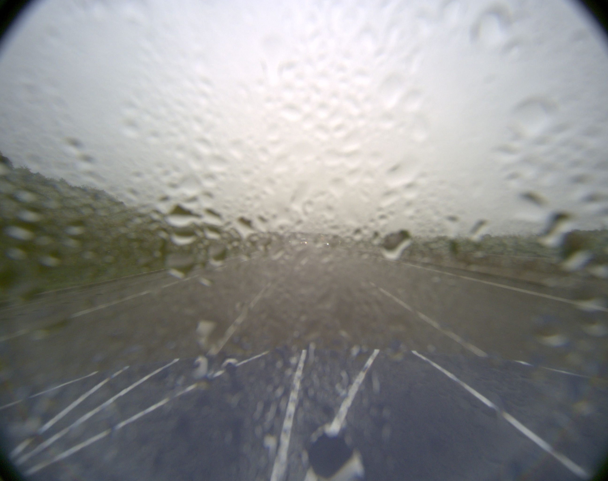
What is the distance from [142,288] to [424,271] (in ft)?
40.9

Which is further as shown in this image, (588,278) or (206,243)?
(206,243)

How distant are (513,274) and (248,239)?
165ft

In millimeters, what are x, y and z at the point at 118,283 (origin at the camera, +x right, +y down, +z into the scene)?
(-8473, 1817, 9682)

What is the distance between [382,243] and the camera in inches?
855

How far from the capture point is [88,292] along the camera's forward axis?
774cm

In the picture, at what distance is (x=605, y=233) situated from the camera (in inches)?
222

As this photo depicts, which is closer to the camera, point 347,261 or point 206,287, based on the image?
point 206,287

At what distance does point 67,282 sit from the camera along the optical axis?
983 centimetres

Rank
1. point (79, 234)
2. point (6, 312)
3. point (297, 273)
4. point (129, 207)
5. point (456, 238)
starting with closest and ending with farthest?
1. point (6, 312)
2. point (297, 273)
3. point (456, 238)
4. point (79, 234)
5. point (129, 207)

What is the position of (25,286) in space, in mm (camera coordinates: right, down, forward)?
(-11166, 1725, 8522)

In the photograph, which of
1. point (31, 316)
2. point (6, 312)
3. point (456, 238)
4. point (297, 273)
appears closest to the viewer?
point (31, 316)

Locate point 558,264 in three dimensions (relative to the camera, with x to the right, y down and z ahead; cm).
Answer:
(759, 64, 641)

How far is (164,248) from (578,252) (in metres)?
24.3

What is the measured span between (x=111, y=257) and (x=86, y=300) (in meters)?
9.03

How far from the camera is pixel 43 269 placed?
31.8 ft

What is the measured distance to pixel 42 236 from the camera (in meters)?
11.7

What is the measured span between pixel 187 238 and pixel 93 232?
10.4 meters

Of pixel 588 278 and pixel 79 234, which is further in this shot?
pixel 79 234

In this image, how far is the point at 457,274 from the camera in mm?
9492

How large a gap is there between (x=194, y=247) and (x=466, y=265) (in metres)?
24.1

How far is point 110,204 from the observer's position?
29.8 m

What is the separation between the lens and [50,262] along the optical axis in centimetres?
1028
